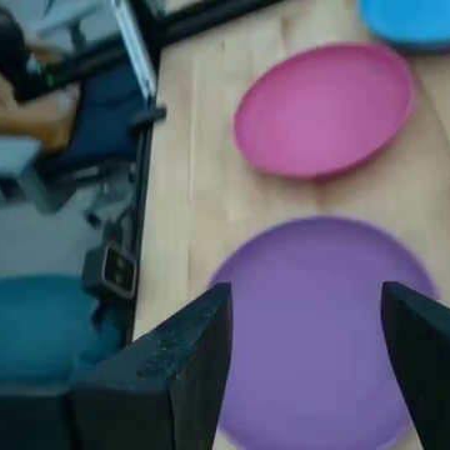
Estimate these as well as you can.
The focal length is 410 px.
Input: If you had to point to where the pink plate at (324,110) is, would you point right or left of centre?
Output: Right.
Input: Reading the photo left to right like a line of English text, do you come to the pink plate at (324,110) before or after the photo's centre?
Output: After.
